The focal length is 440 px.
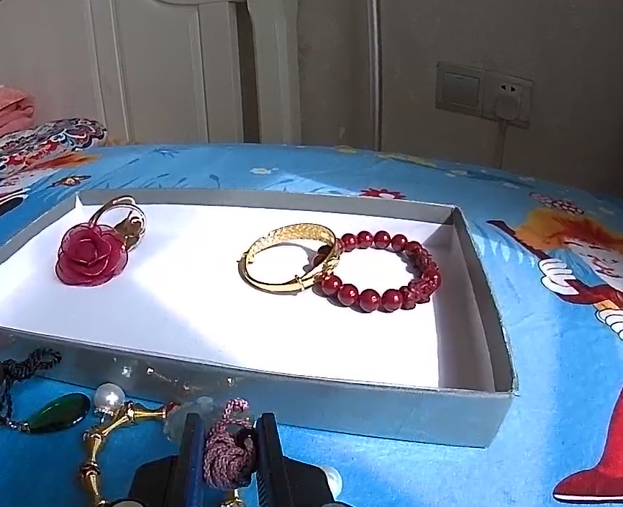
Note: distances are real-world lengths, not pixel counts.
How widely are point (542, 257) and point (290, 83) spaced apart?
24.67 inches

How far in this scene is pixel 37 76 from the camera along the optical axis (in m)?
1.032

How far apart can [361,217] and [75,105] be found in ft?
3.426

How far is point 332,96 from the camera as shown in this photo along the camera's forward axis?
0.829 m

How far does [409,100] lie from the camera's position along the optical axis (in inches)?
30.49

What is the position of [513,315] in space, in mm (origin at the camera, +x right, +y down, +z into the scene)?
(120, 32, 242)

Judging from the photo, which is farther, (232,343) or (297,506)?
(232,343)

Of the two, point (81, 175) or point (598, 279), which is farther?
point (81, 175)

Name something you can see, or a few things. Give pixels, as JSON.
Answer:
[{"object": "black cord", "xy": [32, 360]}, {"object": "maroon braided cord", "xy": [226, 461]}]

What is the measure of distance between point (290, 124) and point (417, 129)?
0.241m

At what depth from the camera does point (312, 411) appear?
6.32 inches

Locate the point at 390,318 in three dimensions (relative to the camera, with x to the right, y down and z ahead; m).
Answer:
(0.042, 0.033, 0.230)

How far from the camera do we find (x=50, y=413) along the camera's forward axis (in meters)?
0.162

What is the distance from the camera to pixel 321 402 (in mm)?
157

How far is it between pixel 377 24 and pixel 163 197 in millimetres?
530

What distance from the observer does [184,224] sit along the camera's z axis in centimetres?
31.1

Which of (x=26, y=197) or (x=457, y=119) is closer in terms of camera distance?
(x=26, y=197)

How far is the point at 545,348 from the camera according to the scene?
21.7 centimetres
